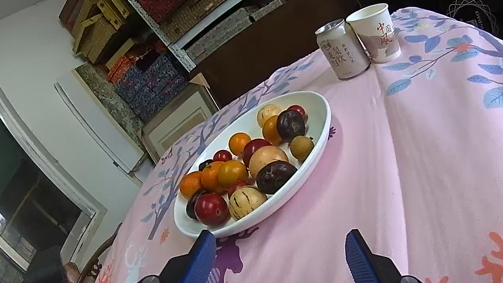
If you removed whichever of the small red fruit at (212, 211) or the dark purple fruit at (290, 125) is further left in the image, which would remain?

the dark purple fruit

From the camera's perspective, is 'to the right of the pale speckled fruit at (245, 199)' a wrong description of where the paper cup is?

no

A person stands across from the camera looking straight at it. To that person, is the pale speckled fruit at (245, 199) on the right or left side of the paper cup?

right

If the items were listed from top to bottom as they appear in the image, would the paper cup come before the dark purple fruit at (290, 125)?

yes

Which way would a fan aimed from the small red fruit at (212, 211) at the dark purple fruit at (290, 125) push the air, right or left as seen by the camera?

right

